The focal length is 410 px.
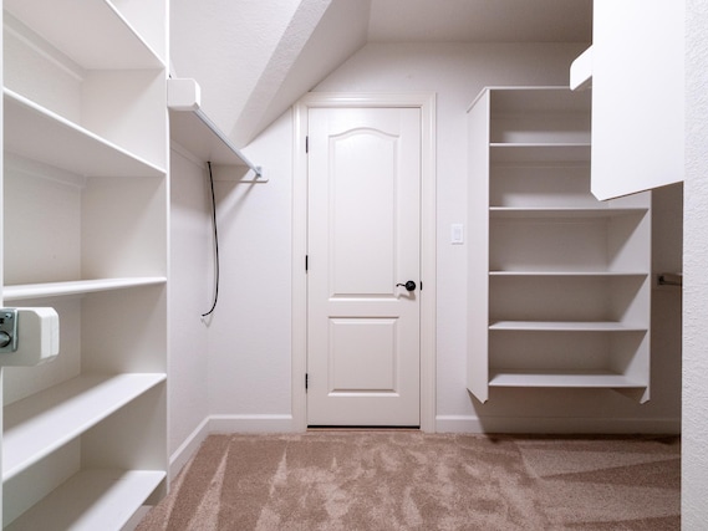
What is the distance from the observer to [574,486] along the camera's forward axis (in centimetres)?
194

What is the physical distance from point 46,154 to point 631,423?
3207 millimetres

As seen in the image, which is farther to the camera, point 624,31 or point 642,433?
point 642,433

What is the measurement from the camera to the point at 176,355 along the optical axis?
2.02 m

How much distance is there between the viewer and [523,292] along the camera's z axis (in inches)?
99.8

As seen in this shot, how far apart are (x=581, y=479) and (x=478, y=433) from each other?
64 cm

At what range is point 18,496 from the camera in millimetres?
1025

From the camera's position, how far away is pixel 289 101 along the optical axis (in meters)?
2.47

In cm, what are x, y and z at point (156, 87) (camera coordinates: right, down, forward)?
(-64, -57, 129)

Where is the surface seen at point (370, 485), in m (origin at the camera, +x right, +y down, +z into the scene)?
(0.08, 1.04, 1.92)

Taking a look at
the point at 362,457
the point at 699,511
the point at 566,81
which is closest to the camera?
the point at 699,511

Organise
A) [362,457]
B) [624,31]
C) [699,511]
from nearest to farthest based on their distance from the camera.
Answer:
1. [699,511]
2. [624,31]
3. [362,457]

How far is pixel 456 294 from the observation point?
2561 millimetres

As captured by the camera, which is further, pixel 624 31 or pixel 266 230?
pixel 266 230

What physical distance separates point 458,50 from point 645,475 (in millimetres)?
2575

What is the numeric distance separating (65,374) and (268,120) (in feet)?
5.88

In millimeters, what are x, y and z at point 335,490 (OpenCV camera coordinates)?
(-88, 1041, 1873)

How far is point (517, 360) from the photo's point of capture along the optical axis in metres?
2.55

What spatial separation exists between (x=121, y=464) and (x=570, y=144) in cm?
249

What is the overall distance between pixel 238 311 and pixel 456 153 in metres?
1.69

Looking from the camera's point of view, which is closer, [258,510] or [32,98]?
[32,98]

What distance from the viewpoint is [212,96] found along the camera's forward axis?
2087mm

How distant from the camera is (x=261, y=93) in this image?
85.8 inches
